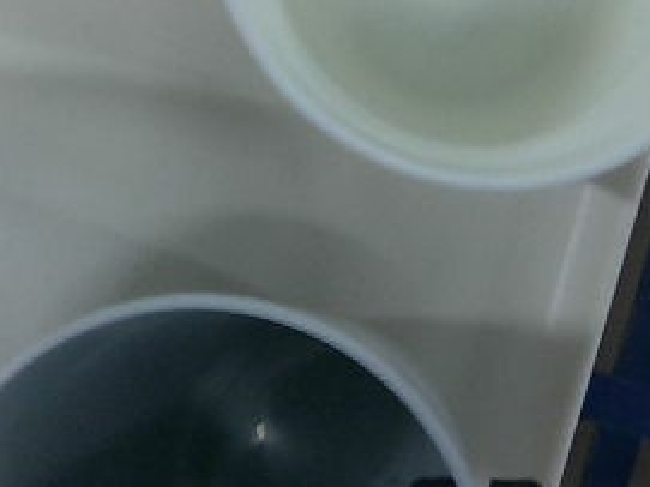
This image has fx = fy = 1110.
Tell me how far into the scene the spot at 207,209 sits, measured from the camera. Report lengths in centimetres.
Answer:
22.9 cm
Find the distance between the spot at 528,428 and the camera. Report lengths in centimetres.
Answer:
22.9 cm
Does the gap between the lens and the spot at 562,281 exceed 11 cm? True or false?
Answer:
True
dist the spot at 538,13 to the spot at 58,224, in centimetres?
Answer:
10.6 cm
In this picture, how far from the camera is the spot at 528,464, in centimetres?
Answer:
22.9 cm
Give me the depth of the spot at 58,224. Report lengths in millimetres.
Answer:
230 mm
